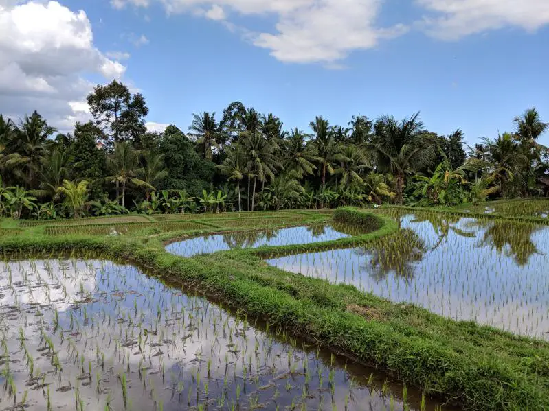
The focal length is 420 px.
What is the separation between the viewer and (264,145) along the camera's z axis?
22735mm

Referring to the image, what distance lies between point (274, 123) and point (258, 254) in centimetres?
1726

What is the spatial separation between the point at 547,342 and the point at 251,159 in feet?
62.2

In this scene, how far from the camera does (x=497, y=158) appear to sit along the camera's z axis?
22.4 m

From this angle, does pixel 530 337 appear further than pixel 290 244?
No

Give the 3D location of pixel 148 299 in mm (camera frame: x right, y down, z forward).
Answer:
(-1999, 1489, 6592)

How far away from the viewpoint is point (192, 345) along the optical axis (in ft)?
16.0

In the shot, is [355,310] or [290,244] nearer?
[355,310]

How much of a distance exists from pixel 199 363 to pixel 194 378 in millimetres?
298

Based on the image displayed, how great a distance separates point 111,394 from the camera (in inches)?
150

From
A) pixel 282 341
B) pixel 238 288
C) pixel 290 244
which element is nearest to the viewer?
pixel 282 341

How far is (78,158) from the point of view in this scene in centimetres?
1991

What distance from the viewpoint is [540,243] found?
10487mm

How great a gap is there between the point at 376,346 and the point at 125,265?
639 centimetres

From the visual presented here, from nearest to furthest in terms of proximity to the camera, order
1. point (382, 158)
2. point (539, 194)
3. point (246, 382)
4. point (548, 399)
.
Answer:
point (548, 399) → point (246, 382) → point (382, 158) → point (539, 194)

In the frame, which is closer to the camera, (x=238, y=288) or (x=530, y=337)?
(x=530, y=337)

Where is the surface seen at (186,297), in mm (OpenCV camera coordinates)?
(-1425, 1492, 6755)

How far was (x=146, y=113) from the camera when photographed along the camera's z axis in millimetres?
24053

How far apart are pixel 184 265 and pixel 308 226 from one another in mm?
8462

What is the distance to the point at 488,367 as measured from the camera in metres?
3.65

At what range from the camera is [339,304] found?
5.63 meters

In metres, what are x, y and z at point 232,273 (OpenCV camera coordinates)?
(-0.73, 1.19, 7.27)

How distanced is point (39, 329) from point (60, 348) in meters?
0.78
